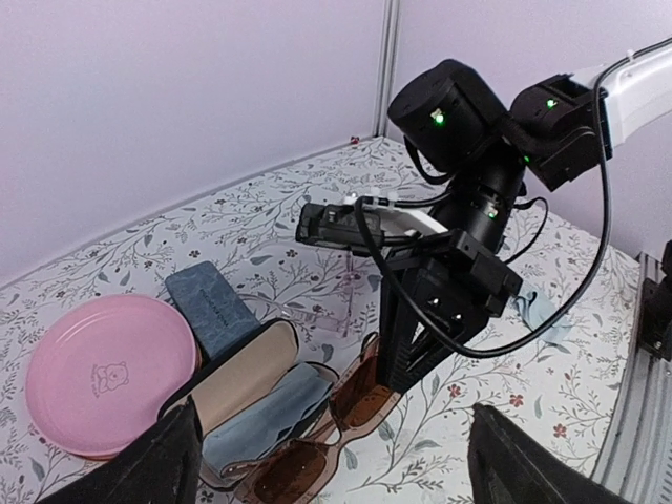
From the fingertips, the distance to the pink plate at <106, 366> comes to 331mm.
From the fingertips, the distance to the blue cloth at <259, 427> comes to 224mm.
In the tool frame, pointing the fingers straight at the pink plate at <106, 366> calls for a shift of 239mm left and 161mm down.
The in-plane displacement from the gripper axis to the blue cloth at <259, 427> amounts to 64mm left and 176mm down.
